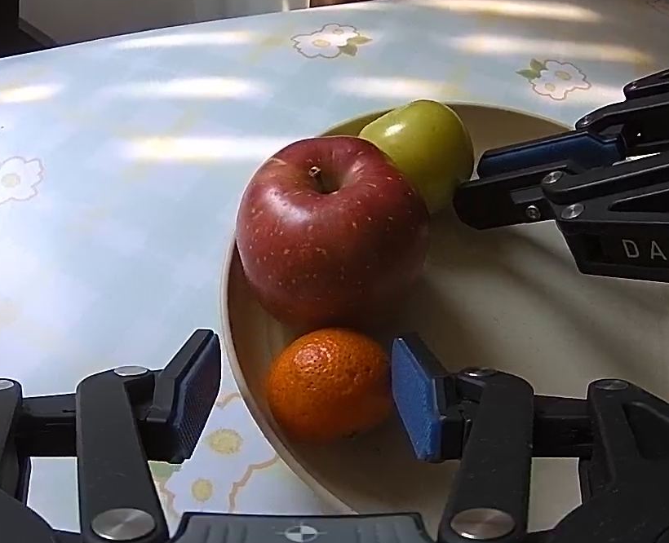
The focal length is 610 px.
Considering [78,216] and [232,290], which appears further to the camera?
[78,216]

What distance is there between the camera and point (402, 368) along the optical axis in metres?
0.14

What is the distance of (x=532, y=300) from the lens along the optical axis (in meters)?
0.23

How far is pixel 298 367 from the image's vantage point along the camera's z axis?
16.8 centimetres

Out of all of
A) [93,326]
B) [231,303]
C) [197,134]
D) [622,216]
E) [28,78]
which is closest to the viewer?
[622,216]

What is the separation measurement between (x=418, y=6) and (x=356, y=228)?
267 mm

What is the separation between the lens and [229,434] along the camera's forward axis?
0.643 feet

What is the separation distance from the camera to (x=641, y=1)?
0.43 metres

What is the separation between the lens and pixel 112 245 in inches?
9.45

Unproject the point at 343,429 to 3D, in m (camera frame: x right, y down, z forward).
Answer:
(0.003, 0.044, 0.167)

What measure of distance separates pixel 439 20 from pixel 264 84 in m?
0.14

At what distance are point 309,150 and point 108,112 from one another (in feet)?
0.50

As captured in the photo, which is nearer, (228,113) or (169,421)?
(169,421)

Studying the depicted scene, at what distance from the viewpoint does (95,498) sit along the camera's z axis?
6.8cm

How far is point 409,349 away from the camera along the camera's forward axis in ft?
0.45

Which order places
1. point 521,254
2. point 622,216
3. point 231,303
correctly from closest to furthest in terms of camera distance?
point 622,216 → point 231,303 → point 521,254

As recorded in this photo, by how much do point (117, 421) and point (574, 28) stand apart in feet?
1.33

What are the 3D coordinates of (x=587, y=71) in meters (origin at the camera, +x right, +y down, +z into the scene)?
(0.161, -0.122, 0.346)

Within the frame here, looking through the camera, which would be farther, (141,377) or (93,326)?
(93,326)

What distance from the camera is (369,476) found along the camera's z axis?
181 millimetres

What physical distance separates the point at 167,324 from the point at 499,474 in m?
0.17

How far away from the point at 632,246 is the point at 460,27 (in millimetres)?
266

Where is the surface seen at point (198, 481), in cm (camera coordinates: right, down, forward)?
(-4.3, 6.8, 18.5)
